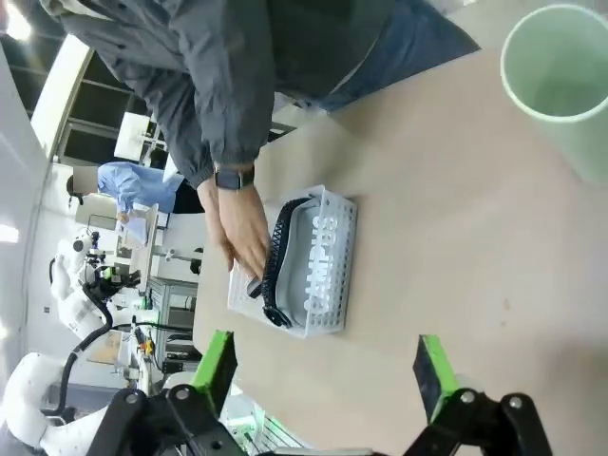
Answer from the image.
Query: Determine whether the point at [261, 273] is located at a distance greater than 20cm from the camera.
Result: yes
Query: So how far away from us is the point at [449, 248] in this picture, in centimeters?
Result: approximately 37cm
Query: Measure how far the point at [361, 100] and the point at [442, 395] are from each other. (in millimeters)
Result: approximately 524mm
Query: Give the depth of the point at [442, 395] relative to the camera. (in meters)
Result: approximately 0.11m
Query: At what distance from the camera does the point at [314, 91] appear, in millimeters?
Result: approximately 606mm
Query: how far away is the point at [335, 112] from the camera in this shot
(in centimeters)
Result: approximately 60cm
